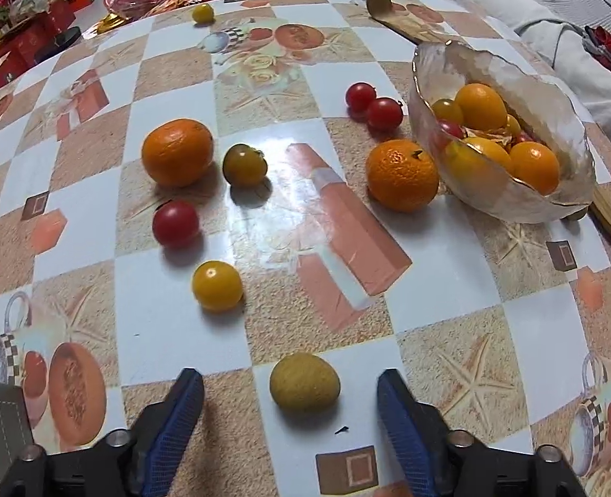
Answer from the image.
The surface at (314, 259) or the surface at (353, 74), farther from camera?
Answer: Farther: the surface at (353, 74)
The surface at (158, 278) or the surface at (488, 75), farther from camera?
Answer: Farther: the surface at (488, 75)
The surface at (518, 400) or the surface at (511, 267), farther from camera?
Answer: Farther: the surface at (511, 267)
Is the surface at (346, 261) in excess of 0.09 metres from the lens? Answer yes or no.
Answer: yes
